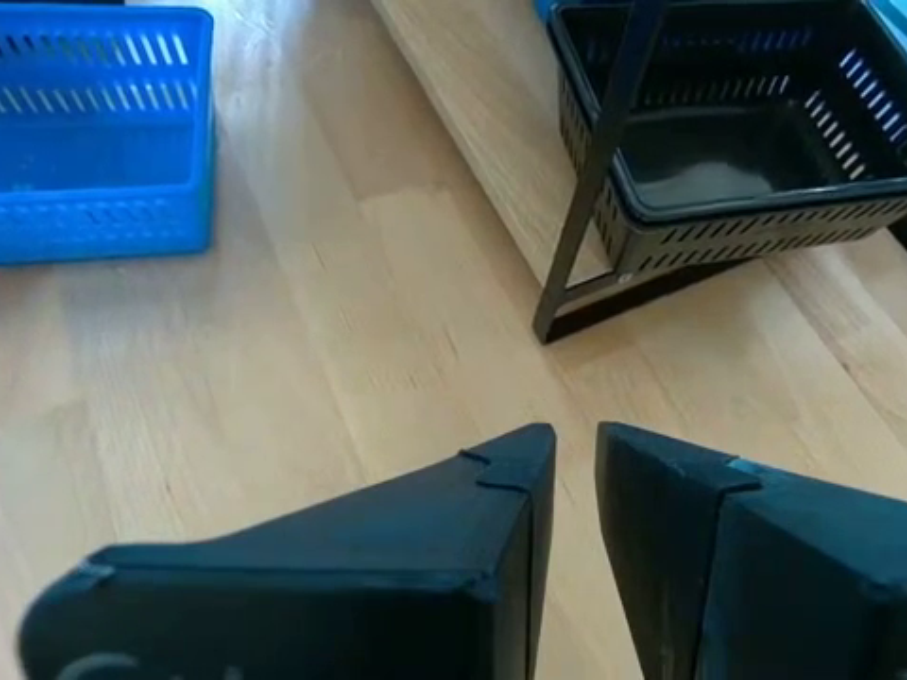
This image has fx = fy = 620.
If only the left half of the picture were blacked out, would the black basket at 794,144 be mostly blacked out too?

No.

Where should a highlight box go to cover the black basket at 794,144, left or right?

Right.

